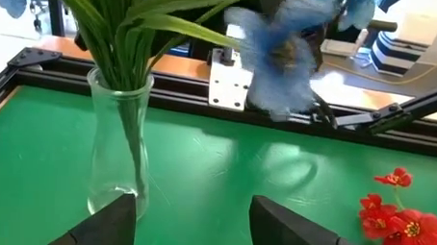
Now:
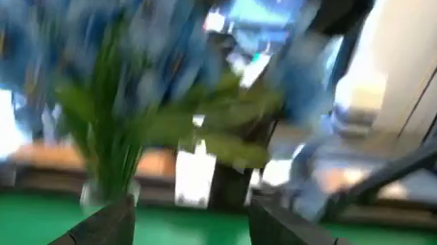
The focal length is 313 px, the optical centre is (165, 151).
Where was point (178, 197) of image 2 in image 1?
[211, 101]
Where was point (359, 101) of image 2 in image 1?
[410, 30]
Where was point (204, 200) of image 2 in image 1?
[239, 105]
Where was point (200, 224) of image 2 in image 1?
[231, 132]
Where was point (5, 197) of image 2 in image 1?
[30, 88]
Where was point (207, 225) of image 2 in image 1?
[238, 133]
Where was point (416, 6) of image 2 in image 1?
out of view
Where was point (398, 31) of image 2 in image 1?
out of view
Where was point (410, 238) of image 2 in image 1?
out of view
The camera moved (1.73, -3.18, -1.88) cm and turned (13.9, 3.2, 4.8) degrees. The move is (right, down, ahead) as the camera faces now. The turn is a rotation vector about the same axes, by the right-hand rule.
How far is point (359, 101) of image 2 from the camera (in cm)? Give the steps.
In image 1: (410, 30)
Lens distortion: small
Without the rotation = (410, 30) rotated by (-13.9, -3.2, -4.8) degrees = (362, 97)
Disparity in y = 97 - 101 = -4 px, too small to triangulate
Estimated depth: about 267.2 cm
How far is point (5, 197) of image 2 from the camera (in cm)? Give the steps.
In image 1: (30, 88)
Lens distortion: small
Without the rotation = (30, 88) rotated by (-13.9, -3.2, -4.8) degrees = (9, 176)
Disparity in y = 176 - 197 = -21 px
Pixels from centre = 176 - 151 = 25 px
Depth = (focal length * move down - pixels from centre * move ahead) / disparity = (313 * (-3.18) - 25 * (-1.88)) / (-21) = (-995.34 - (-47)) / (-21) = -948.34 / (-21) = 45.2 cm
